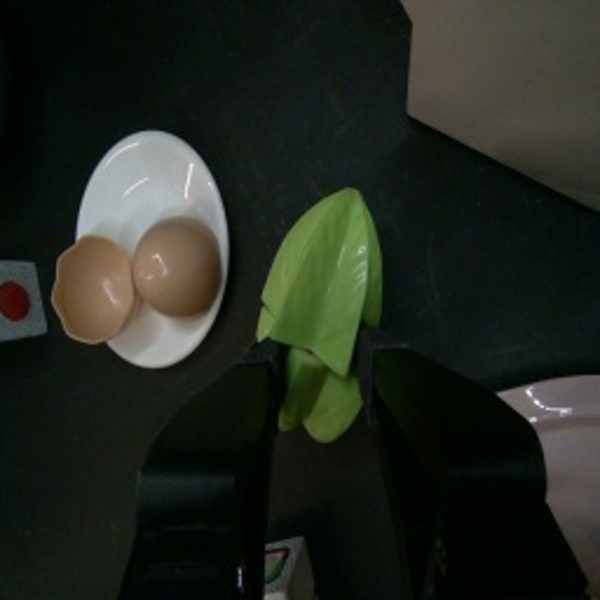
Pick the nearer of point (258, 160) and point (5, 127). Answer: point (258, 160)
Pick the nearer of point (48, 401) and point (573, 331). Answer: point (573, 331)
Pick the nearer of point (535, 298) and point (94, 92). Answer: point (535, 298)
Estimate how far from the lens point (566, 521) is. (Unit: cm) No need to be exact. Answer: 14
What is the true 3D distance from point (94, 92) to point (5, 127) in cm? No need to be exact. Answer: 7
